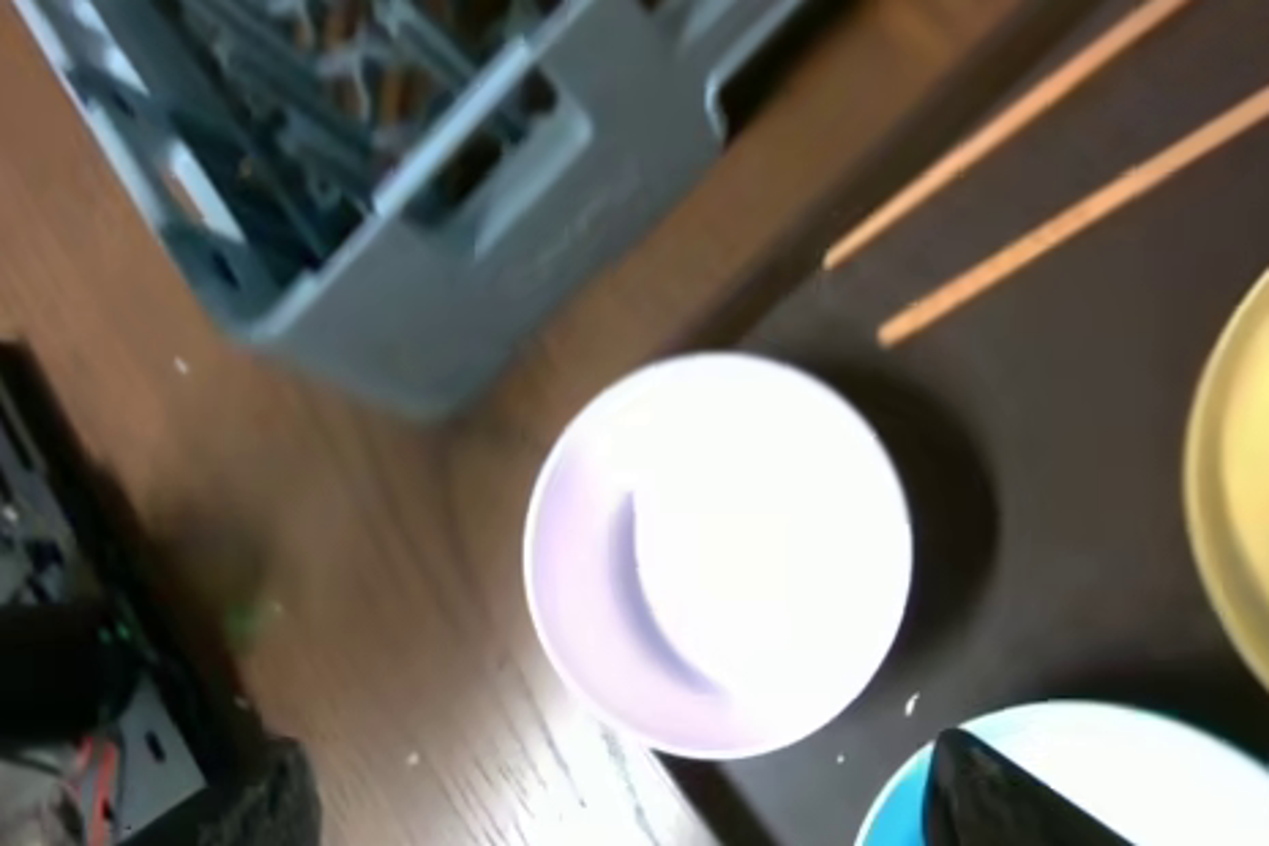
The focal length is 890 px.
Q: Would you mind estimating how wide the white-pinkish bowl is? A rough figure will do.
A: 118 mm.
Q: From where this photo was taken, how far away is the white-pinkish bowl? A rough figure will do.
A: 299 mm.
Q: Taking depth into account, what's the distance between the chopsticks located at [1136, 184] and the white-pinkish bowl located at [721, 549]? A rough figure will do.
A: 172 mm.
